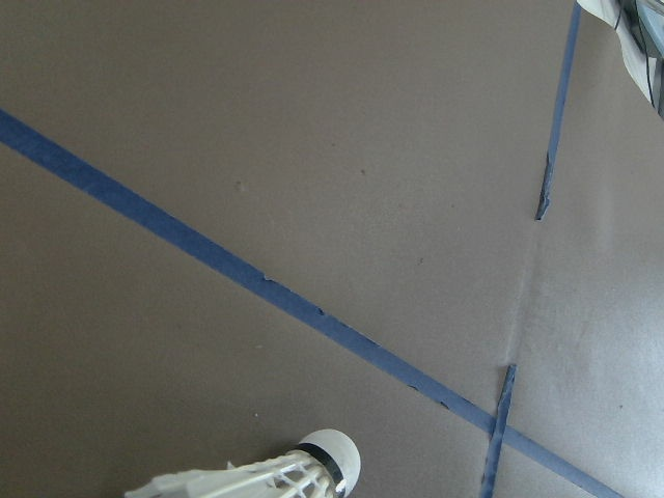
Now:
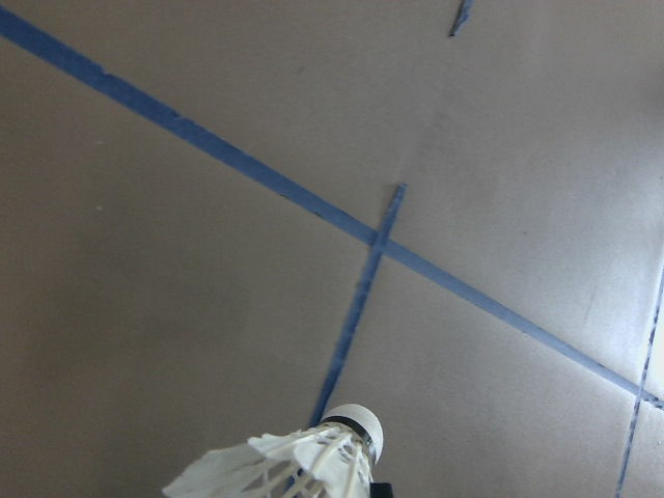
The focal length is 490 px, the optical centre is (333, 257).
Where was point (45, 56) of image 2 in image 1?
[217, 266]
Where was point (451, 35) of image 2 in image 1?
[538, 219]
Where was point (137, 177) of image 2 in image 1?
[288, 380]
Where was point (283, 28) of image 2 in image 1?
[407, 224]
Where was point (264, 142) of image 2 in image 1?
[395, 333]
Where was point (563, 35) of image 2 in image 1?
[622, 211]
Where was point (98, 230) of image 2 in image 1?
[251, 441]
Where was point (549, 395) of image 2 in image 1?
out of view
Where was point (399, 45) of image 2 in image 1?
[498, 231]
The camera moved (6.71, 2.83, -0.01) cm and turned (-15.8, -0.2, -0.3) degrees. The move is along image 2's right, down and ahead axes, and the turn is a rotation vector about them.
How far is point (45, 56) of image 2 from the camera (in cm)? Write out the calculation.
Same point in image 1: (217, 266)
Lens distortion: small
Corrected for the turn = (217, 266) rotated by (15.8, 0.2, 0.3) degrees = (215, 127)
Parallax in x = 215 - 45 = 170 px
Pixels from centre = 215 - 333 = -118 px
Depth = (focal length * move right - pixels from centre * move ahead) / parallax = (490 * 6.71 - (-118) * (-0.01)) / 170 = (3287.9 - 1.18) / 170 = 3286.72 / 170 = 19.3 cm
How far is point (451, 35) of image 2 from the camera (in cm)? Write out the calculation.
Same point in image 1: (538, 219)
Lens distortion: small
Corrected for the turn = (538, 219) rotated by (15.8, 0.2, 0.3) degrees = (553, 77)
Parallax in x = 553 - 451 = 102 px
Pixels from centre = 553 - 333 = 220 px
Depth = (focal length * move right - pixels from centre * move ahead) / parallax = (490 * 6.71 - 220 * (-0.01)) / 102 = (3287.9 - (-2.2)) / 102 = 3290.1 / 102 = 32.3 cm
